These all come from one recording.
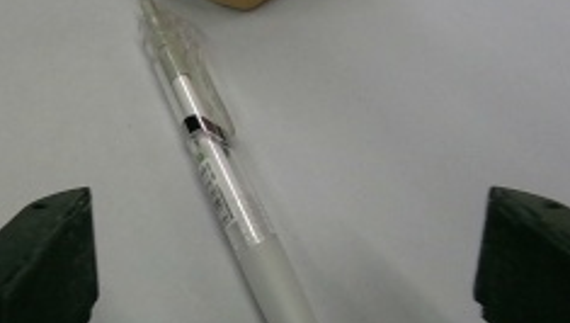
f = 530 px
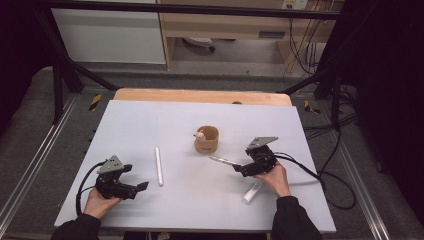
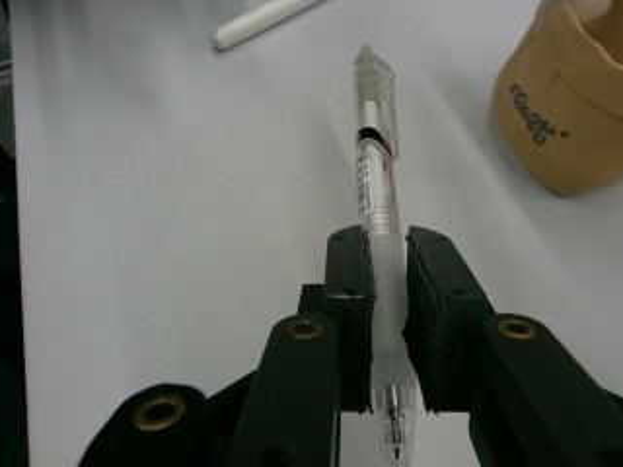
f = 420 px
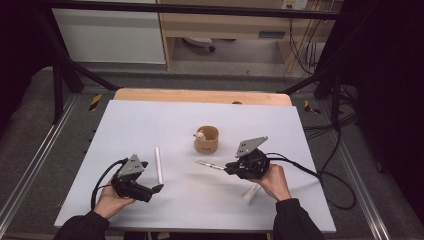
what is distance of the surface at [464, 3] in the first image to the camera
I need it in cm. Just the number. 18.4
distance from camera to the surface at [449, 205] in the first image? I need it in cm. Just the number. 14.7
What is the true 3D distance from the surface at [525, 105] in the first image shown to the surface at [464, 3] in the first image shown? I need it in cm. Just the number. 4.3
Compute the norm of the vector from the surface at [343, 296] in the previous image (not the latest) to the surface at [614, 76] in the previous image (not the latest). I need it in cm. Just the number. 13.8
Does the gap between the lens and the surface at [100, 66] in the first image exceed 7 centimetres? yes
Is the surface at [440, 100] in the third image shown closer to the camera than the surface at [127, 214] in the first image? no
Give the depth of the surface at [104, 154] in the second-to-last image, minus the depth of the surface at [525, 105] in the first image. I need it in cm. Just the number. 7.9
